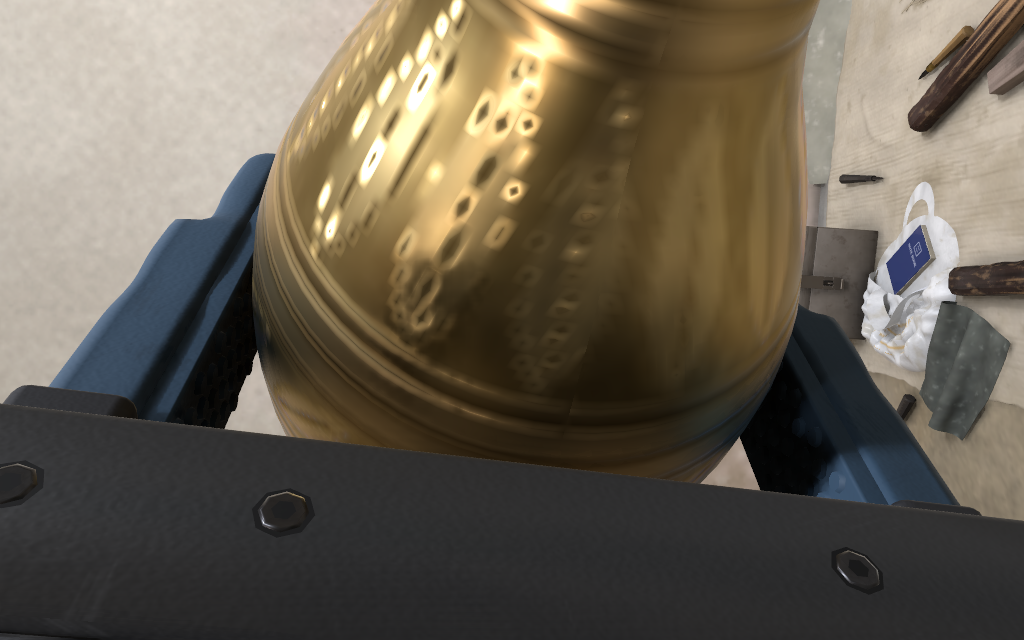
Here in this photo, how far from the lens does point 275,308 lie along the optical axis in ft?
0.313

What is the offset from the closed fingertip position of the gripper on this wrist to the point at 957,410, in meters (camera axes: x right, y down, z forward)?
(0.508, 0.121, 0.673)

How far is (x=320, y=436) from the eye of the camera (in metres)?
0.100

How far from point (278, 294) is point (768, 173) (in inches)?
2.41

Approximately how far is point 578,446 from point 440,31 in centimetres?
4.8

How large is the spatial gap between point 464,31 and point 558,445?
0.152 ft

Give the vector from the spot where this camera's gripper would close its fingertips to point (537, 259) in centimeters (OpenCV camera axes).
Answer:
(0.3, 1.1, -7.8)

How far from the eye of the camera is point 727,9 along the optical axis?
0.061m

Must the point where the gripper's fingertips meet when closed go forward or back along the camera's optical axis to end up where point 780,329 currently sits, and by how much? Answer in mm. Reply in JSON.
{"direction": "back", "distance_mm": 57}

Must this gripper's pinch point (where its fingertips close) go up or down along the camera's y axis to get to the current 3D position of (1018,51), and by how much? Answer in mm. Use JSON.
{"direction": "up", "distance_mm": 260}

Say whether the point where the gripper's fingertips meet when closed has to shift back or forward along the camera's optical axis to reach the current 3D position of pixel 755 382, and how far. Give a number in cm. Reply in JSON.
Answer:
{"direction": "back", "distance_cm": 5.7}

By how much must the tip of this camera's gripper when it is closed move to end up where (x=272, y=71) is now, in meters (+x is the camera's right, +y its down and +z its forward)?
(-0.398, -0.397, 1.054)

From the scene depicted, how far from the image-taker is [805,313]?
0.416 feet

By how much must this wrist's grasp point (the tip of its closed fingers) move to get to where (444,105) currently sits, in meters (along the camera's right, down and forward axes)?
(-0.006, -0.004, -0.080)

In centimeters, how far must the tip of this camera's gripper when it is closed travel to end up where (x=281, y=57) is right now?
119.7

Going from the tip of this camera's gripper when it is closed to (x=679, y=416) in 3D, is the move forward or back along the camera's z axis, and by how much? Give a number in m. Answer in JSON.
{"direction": "back", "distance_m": 0.064}

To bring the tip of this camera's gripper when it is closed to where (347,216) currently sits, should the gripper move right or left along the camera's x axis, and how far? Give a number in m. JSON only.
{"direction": "left", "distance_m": 0.018}

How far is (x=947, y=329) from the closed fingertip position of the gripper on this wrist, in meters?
0.859

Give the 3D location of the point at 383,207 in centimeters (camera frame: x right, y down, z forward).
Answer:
(-1.4, -1.2, 7.8)

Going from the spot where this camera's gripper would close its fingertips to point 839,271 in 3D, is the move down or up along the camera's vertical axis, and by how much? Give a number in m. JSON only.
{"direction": "up", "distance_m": 0.052}
